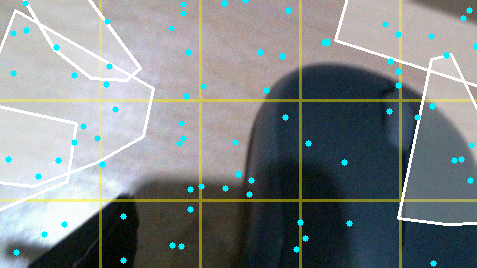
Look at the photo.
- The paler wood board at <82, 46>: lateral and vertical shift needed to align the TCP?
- About 6.2 centimeters to the left and 1.9 centimeters up.
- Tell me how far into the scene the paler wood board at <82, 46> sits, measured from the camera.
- It's about 12.6 centimeters away.
